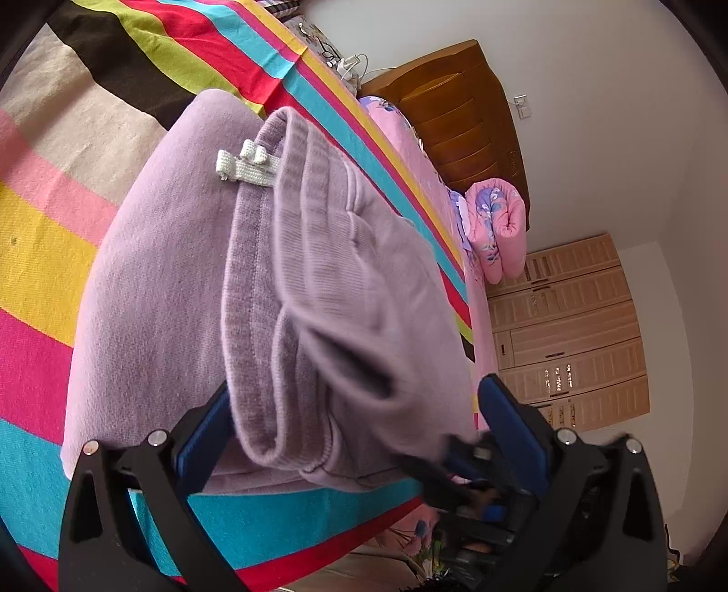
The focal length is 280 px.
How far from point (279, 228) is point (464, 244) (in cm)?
154.0

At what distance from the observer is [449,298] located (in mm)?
561

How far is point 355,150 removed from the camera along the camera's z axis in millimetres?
333

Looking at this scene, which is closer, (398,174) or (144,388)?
(144,388)

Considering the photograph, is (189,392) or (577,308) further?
(577,308)

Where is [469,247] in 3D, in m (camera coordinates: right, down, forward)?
(0.604, -0.296, 1.515)

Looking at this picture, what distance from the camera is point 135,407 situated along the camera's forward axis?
0.072 metres

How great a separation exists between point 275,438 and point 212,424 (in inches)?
1.19

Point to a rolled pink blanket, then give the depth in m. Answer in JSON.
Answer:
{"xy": [498, 227], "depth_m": 1.480}

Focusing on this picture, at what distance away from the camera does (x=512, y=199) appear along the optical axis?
1496 millimetres

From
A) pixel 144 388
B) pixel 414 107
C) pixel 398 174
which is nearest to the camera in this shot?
pixel 144 388

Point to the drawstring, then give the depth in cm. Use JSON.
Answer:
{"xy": [243, 165], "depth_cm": 12.6}

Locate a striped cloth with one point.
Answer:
(54, 254)

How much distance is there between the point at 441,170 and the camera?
158.7cm

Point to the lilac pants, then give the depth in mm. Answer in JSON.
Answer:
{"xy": [173, 273], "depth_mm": 95}

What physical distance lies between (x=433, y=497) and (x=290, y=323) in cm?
11.3

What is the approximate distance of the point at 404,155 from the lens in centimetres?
96.5

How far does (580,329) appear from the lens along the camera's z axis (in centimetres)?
215.4

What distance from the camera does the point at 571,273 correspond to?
7.787 feet

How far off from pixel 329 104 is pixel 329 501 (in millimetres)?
427

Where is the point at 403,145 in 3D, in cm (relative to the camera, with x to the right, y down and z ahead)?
(16.0, -62.2, 100.5)
